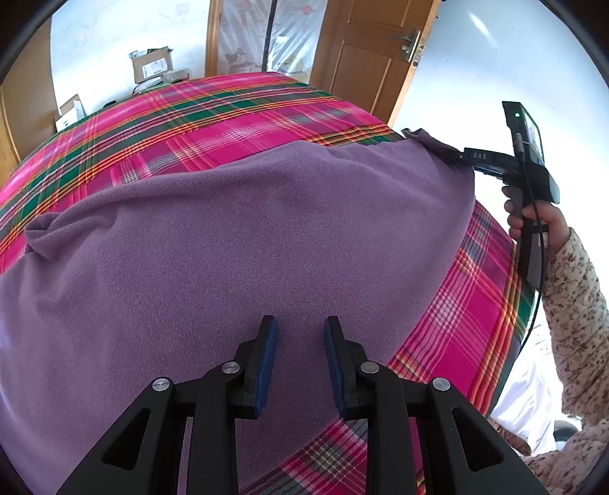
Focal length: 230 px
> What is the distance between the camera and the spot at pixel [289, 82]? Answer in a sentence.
The spot at pixel [289, 82] has a depth from the camera of 42.5 centimeters.
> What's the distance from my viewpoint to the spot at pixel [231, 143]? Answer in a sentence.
Seen from the camera, the spot at pixel [231, 143] lies at a depth of 22.9 centimeters.
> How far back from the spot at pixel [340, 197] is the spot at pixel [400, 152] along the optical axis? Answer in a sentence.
The extra depth of the spot at pixel [400, 152] over the spot at pixel [340, 197] is 8.5 centimeters.
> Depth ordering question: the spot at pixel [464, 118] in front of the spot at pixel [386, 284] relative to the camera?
No
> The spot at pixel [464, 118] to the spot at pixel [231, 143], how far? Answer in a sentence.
The spot at pixel [231, 143] lies at a distance from the spot at pixel [464, 118] of about 119.5 centimeters.
